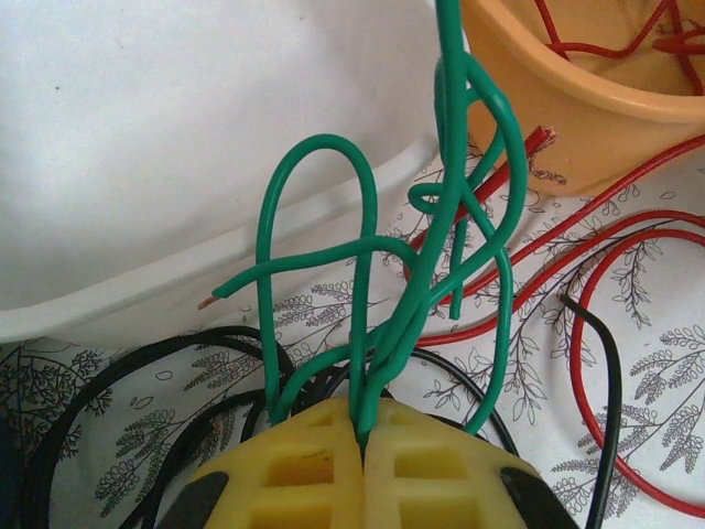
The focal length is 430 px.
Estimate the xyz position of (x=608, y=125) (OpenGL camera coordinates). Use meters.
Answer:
(0.070, 0.039, -0.119)

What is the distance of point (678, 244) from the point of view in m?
0.17

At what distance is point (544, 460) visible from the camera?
0.14 metres

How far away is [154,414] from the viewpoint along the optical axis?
0.14m

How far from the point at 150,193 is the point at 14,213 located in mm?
46

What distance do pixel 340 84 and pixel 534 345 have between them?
13.6cm

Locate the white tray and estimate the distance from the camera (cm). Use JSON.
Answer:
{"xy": [165, 165], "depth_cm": 17.4}

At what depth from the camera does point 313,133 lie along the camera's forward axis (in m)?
0.18

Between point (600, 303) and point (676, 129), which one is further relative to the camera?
point (600, 303)

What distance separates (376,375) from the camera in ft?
0.25

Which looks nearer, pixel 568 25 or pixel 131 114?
pixel 131 114

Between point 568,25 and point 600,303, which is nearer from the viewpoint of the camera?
point 600,303

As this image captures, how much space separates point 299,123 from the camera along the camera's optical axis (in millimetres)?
184

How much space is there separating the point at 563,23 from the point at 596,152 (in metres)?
0.12

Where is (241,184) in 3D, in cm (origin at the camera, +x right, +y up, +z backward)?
(-4.6, 3.2, -17.1)

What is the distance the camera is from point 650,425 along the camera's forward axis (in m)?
0.14

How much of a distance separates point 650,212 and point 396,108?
0.11 meters

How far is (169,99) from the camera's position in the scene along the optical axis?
0.19 meters
